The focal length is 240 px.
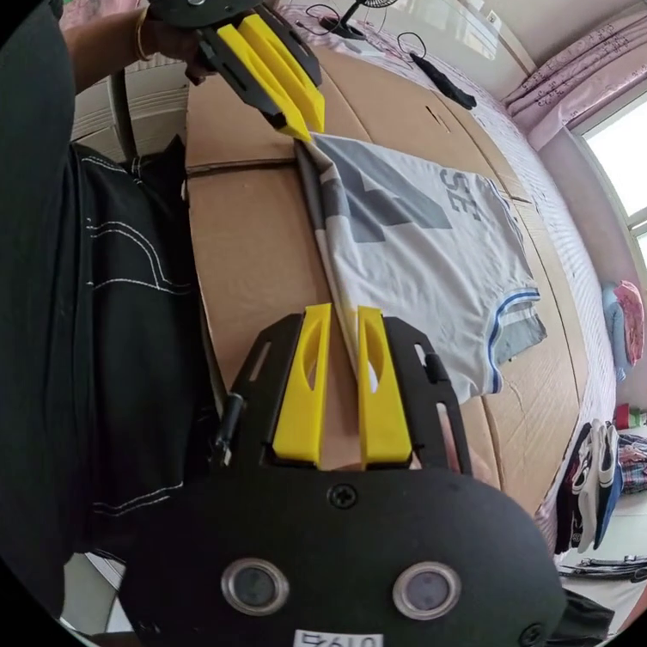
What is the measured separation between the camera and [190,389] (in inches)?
10.84

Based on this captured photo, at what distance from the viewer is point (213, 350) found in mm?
289

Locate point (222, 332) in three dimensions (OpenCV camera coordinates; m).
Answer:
(-0.129, 0.013, 0.295)

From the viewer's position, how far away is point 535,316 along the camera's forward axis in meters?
0.550

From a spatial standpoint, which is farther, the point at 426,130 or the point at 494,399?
the point at 426,130

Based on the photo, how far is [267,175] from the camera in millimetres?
367

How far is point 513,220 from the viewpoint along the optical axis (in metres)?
0.579

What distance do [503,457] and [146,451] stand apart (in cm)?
65.3

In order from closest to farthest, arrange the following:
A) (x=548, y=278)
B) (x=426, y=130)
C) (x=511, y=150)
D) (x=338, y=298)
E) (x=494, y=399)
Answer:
(x=338, y=298) < (x=494, y=399) < (x=426, y=130) < (x=548, y=278) < (x=511, y=150)

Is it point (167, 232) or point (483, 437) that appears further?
point (483, 437)

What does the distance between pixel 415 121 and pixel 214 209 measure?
750mm

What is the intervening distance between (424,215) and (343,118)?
323mm

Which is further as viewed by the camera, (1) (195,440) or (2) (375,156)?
(2) (375,156)

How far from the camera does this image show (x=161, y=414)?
0.238 m

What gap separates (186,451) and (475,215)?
0.793 m

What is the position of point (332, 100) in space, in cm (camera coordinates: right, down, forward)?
(1.1, -58.2, 46.5)

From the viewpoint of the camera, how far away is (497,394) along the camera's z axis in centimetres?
43.0

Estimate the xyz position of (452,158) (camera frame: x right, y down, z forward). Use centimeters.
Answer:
(42.9, -55.6, 62.2)

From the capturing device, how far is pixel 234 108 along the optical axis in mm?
367

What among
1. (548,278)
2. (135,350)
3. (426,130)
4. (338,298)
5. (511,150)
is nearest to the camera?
(135,350)

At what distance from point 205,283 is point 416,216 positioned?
0.404 m

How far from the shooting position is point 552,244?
91.2 cm

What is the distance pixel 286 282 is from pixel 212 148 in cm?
29.0
